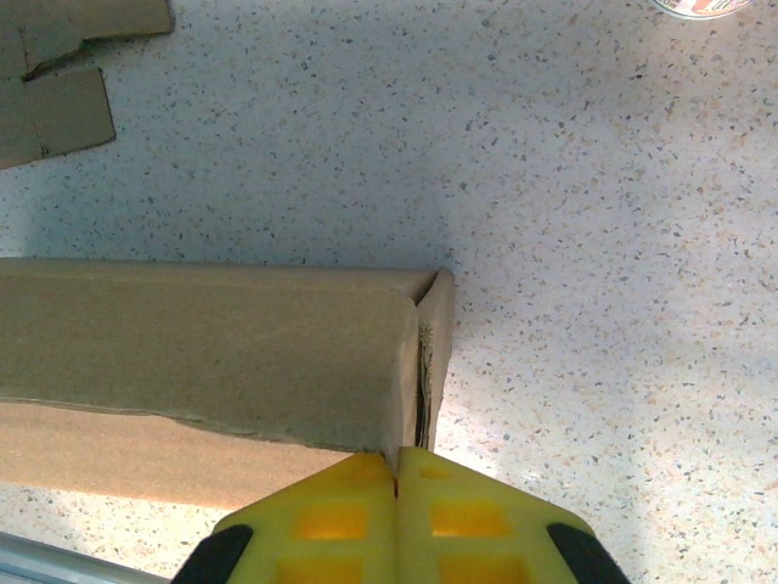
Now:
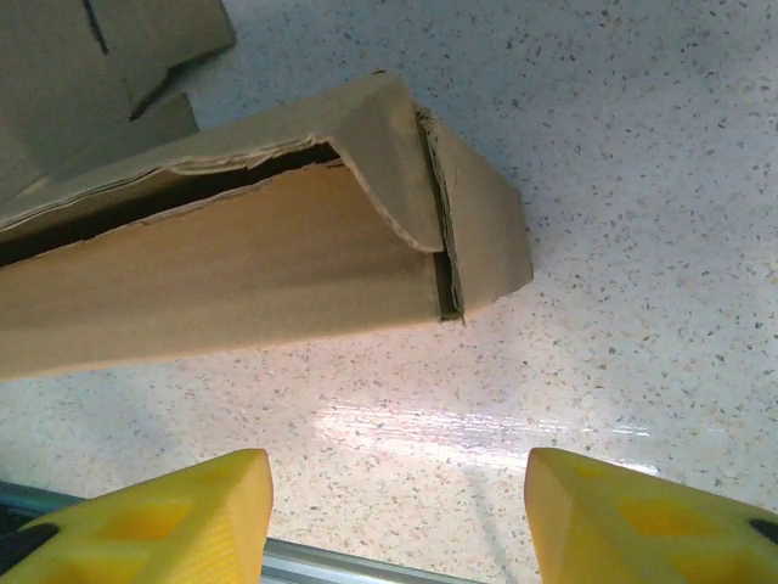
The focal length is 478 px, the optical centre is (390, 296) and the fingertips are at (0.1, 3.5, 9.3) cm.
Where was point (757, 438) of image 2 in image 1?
[610, 530]
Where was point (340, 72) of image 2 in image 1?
[289, 101]
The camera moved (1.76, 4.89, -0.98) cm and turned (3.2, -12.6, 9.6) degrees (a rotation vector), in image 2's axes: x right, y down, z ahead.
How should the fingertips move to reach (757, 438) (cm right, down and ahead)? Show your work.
Same point in image 1: (610, 530)
Lens distortion: small
Corrected for the turn = (610, 530) rotated by (-3.2, 12.6, -9.6) degrees = (812, 546)
Shift in y = 546 - 438 = 108 px
Pixels from centre = 546 - 296 = 250 px
Depth = (focal length * move down - pixels from centre * move ahead) / shift = (478 * 4.89 - 250 * (-0.98)) / 108 = (2337.42 - (-245)) / 108 = 2582.42 / 108 = 23.9 cm
Right of the camera: about 18.6 cm
Down from the camera: about 7.2 cm
Offset = (right, down, depth) - fingertips = (18.6, 7.2, 23.9) - (0.1, 3.5, 9.3) = (18.5, 3.7, 14.6) cm
Between the fingers? no
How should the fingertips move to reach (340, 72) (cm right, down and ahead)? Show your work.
Same point in image 1: (289, 101)
Lens distortion: small
Corrected for the turn = (289, 101) rotated by (-3.2, 12.6, -9.6) degrees = (369, 146)
Shift in y = 146 - 72 = 74 px
Pixels from centre = 146 - 296 = -150 px
Depth = (focal length * move down - pixels from centre * move ahead) / shift = (478 * 4.89 - (-150) * (-0.98)) / 74 = (2337.42 - 147) / 74 = 2190.42 / 74 = 29.6 cm
Right of the camera = (x - centre x) * depth / focal length = (340 - 390) * 29.6 / 478 = -3.1 cm
Down from the camera = (y - centre y) * depth / focal length = (72 - 296) * 29.6 / 478 = -13.9 cm
Offset = (right, down, depth) - fingertips = (-3.1, -13.9, 29.6) - (0.1, 3.5, 9.3) = (-3.2, -17.4, 20.3) cm
Between the fingers? no
